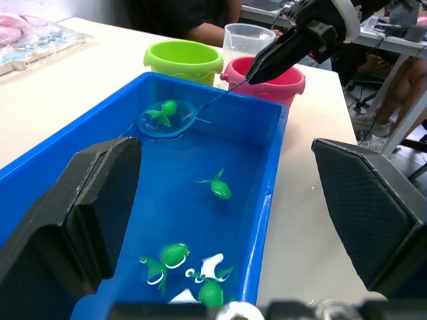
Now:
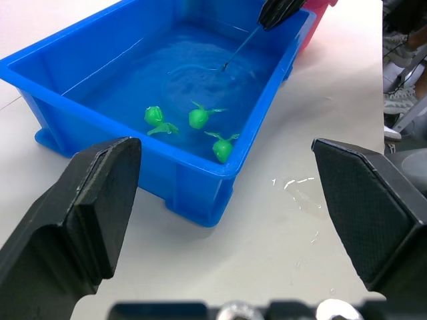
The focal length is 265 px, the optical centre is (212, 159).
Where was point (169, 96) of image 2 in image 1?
hidden
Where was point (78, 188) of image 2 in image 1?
on the gripper
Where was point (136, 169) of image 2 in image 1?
on the gripper
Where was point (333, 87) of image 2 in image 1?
hidden
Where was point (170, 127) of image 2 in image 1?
hidden
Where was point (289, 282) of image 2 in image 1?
out of view
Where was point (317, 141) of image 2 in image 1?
on the gripper
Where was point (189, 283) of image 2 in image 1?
out of view
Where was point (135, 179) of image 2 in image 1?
on the gripper
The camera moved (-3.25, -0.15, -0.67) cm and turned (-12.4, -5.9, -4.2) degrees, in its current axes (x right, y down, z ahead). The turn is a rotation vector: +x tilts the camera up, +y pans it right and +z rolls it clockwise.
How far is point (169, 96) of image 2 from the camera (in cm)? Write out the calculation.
In image 1: hidden, so can't triangulate
Depth ~ 29.0 cm
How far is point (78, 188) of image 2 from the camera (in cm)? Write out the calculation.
In image 1: it moves with the camera, so can't triangulate
Depth ~ 6.0 cm
